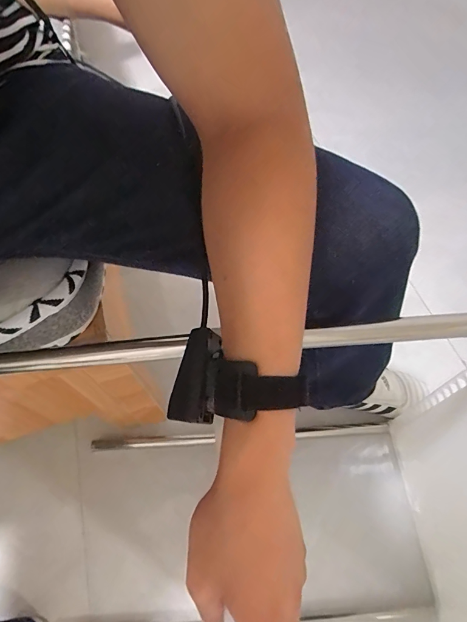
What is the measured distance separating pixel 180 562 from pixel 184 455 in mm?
160

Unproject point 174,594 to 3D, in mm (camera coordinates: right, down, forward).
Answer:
(-90, 433, 563)

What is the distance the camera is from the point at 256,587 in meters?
0.20

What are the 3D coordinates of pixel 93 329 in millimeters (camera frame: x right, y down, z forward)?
(-153, 20, 402)

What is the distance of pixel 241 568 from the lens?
8.14 inches

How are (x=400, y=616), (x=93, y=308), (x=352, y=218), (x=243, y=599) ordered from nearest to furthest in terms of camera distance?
(x=243, y=599)
(x=352, y=218)
(x=93, y=308)
(x=400, y=616)

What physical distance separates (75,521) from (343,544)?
0.46m

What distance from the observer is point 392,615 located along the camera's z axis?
0.56 m

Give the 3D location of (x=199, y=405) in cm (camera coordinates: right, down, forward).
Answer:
(-2.5, 6.7, 26.4)

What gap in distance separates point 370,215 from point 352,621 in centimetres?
60.2

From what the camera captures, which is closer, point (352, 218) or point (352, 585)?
point (352, 218)

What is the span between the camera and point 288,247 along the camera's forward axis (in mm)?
231

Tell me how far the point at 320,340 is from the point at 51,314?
0.26m

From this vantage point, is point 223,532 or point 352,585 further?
point 352,585

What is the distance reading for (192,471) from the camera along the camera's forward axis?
650 mm

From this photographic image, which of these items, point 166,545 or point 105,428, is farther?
point 105,428

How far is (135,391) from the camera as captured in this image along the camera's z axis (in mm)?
522

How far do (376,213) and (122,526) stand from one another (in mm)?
619

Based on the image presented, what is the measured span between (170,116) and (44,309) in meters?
0.22

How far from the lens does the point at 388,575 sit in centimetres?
58.5

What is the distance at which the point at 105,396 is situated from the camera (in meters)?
0.54

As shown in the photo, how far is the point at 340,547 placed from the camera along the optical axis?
0.62 metres

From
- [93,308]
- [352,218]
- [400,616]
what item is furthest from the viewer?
[400,616]
